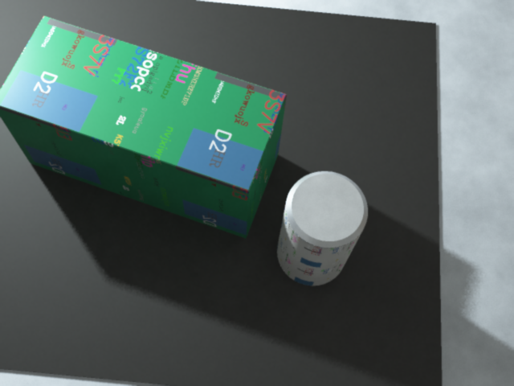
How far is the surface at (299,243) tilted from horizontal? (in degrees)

90

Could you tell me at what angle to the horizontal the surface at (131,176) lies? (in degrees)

90

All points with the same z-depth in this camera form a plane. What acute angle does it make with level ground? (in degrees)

23

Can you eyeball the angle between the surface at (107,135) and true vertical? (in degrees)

90

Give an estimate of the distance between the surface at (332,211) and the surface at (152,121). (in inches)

6.6

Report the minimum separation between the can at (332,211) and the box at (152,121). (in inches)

1.2

